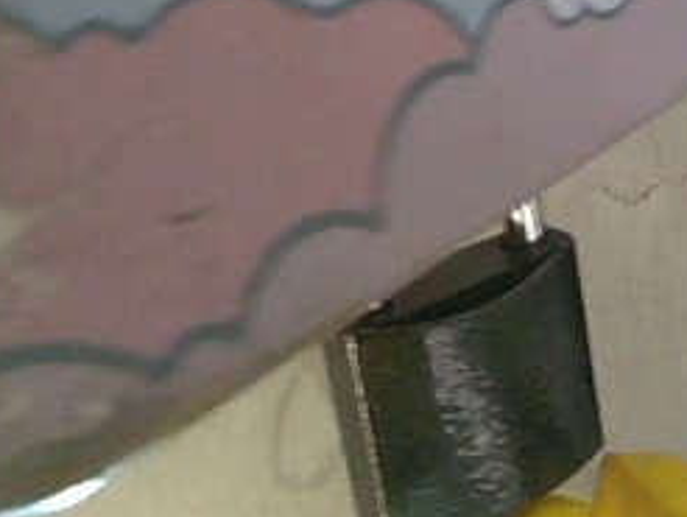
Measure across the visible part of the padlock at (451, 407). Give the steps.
Physical size ~ 3.3 cm
Edge pixels: (353, 477), (582, 316)
Size in the image = sqrt((582 - 353)**2 + (477 - 316)**2) = 280 px
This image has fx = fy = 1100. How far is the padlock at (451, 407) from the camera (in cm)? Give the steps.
Depth = focal length * physical size / size in the image = 1100 * 3.3 / 280 = 13.0 cm
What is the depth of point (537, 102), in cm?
8.3
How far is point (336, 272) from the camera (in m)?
0.071
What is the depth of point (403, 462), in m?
0.123
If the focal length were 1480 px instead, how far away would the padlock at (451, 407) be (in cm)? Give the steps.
Depth = focal length * physical size / size in the image = 1480 * 3.3 / 280 = 17.4 cm
